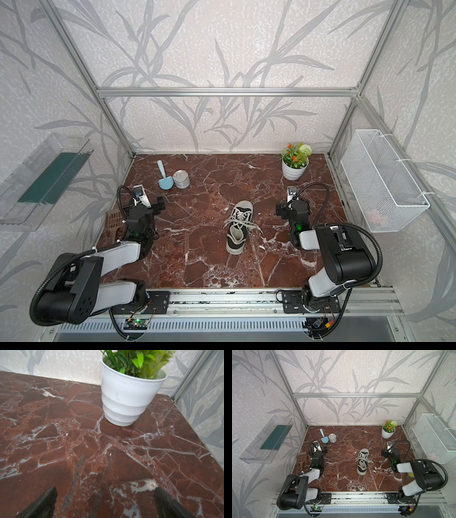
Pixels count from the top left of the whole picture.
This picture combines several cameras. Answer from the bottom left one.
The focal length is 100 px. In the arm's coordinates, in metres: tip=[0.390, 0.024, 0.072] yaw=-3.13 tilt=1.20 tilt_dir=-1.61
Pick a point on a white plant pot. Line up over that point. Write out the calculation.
White plant pot: at (126, 396)
Spot straight below the gripper: (97, 504)
Error right in the image: about 0.041 m
Error up in the image: about 0.140 m
Image right, in the arm's axes = (cos(yaw), sin(yaw)) = (cos(-3.13), sin(-3.13)) = (-1.000, -0.012)
Image up, in the arm's axes = (-sin(yaw), cos(yaw)) = (0.012, -1.000)
Move = error right * image right + error up * image up = 0.041 * (-1.000, -0.012) + 0.140 * (0.012, -1.000) = (-0.039, -0.140) m
Target = tip + move = (0.390, 0.024) + (-0.039, -0.140) = (0.351, -0.116) m
Distance to move = sqrt((-0.039)^2 + (-0.140)^2) = 0.145 m
Lined up already (within 0.02 m)? 0.145 >= 0.02, so no
